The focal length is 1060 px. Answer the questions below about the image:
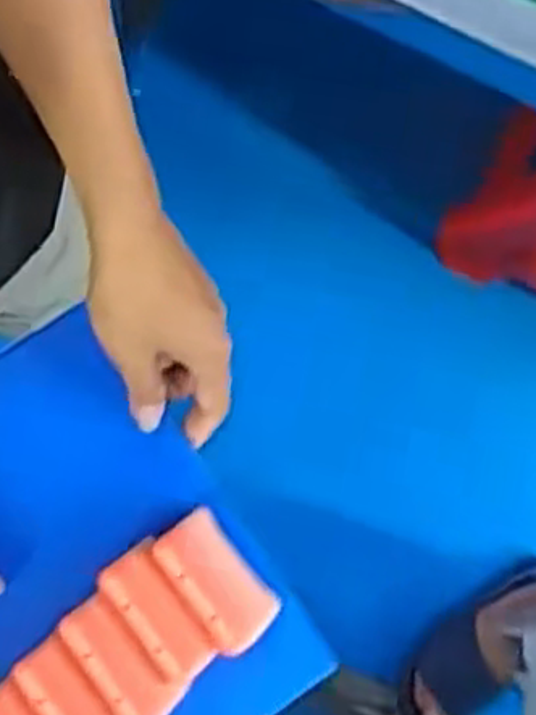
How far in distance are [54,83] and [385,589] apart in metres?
1.136

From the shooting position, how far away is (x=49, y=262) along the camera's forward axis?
34.87 inches

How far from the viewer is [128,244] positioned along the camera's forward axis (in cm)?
59.2

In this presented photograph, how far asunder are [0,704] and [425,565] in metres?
0.993

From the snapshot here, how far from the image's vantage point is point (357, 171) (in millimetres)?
1564

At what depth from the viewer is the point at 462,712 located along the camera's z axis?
151.6 centimetres

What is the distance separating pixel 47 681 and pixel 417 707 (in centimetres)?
100.5

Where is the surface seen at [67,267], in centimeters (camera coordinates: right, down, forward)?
(-17.1, -7.8, 89.1)

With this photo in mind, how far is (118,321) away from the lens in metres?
0.607

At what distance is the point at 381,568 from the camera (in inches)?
60.93

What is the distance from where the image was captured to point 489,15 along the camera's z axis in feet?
2.561

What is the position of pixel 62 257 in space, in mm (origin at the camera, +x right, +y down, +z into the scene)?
(-176, -86, 891)

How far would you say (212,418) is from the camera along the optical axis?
0.670m

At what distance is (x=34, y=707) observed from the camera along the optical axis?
61.9 centimetres

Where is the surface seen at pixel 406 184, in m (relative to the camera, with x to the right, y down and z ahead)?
(0.200, -0.255, 1.549)
